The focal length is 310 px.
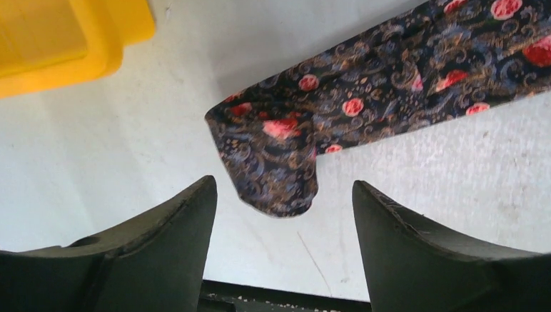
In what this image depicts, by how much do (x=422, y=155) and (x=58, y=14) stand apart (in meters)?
0.271

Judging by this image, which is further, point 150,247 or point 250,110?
point 250,110

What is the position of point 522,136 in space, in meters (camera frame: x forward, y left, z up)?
(0.169, -0.142, 0.011)

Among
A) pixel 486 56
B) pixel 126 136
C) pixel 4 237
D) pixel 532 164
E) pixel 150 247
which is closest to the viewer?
pixel 150 247

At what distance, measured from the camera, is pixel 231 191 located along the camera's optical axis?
25.3cm

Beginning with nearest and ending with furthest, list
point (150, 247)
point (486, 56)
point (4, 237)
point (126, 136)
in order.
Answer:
point (150, 247) → point (486, 56) → point (126, 136) → point (4, 237)

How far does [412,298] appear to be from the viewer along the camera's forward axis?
0.257 ft

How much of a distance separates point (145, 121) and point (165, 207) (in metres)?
0.160

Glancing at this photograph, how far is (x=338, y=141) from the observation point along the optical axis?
200 mm

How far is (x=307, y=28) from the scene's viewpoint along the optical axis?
0.583 ft

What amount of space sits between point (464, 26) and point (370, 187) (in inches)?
3.75

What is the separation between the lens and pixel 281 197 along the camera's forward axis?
17.8 cm

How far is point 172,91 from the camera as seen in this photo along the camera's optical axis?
0.225 meters

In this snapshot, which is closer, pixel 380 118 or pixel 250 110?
pixel 380 118

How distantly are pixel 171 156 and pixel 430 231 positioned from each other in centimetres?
21.5

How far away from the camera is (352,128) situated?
0.187 metres

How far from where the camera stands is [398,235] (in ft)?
0.288

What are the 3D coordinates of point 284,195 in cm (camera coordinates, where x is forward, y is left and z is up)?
(17.8, -0.5, -2.3)

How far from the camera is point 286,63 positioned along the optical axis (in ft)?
0.627

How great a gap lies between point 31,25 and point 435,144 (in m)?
0.300

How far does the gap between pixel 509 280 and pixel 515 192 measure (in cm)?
17.7

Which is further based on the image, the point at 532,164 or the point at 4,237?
the point at 4,237

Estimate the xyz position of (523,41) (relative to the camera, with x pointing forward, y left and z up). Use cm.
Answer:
(14.0, -11.9, 5.5)
